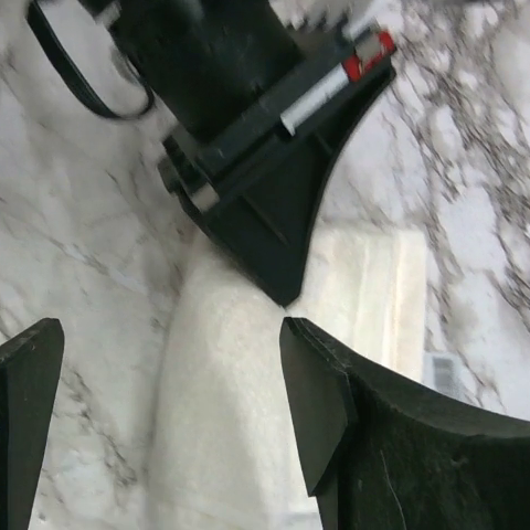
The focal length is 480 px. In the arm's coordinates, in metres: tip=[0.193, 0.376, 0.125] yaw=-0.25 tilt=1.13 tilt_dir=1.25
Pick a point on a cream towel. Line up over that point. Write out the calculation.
Cream towel: pixel (199, 464)
Where the gripper would land: (147, 355)
Offset right in the image ≈ 0.024 m
Offset up in the image ≈ -0.054 m
Image right, in the arm's axes = (cos(yaw), sin(yaw)) = (cos(-0.25), sin(-0.25)) = (0.969, -0.247)
Image up, in the arm's axes = (-sin(yaw), cos(yaw)) = (0.247, 0.969)
Move = offset right × image right + offset up × image up = 0.024 × (0.969, -0.247) + (-0.054) × (0.247, 0.969) = (0.010, -0.058) m
Goal = tip + move = (0.193, 0.376) + (0.010, -0.058) = (0.203, 0.318) m
Distance to move = √(0.010² + (-0.058)²) = 0.059 m
Lined up before the move (within 0.02 m)? 0.059 ≥ 0.02, so no
